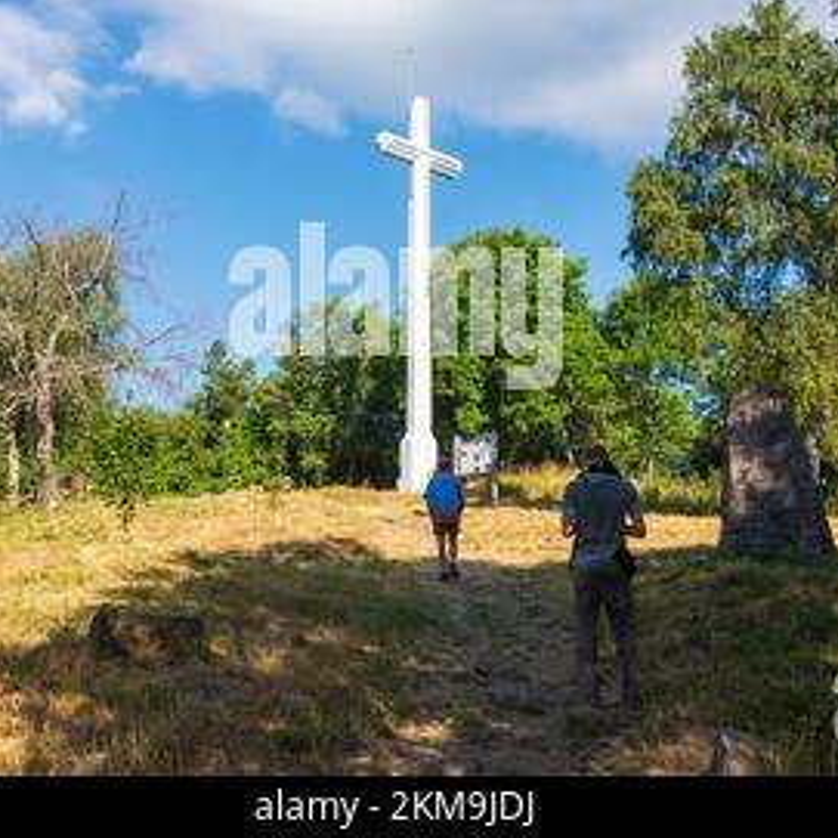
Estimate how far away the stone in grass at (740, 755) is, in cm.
588.3
